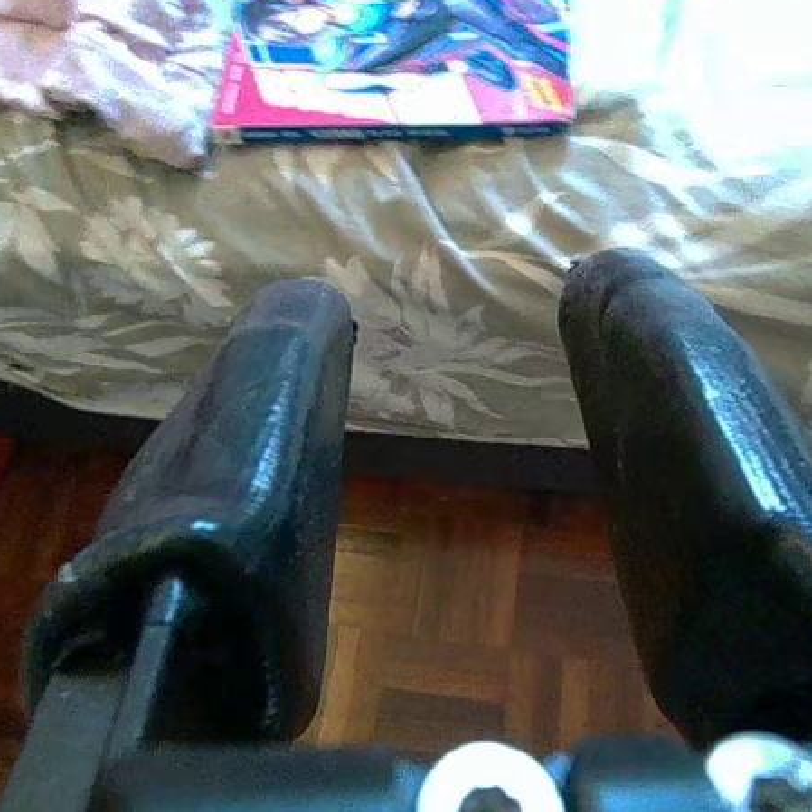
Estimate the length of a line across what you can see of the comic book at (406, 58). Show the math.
Actual size ≈ 20.8 cm
Edge pixels: (225, 58), (568, 58)
Size in pixels = 568 - 225 = 343 px
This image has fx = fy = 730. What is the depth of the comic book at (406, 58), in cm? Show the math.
Depth = focal length · actual size / size in pixels = 730 · 20.8 / 343 = 44.3 cm
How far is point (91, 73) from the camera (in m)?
0.393
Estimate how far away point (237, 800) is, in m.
0.048
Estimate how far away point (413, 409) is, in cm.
53.4
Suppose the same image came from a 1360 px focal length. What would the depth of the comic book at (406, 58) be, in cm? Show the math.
Depth = focal length · actual size / size in pixels = 1360 · 20.8 / 343 = 82.5 cm
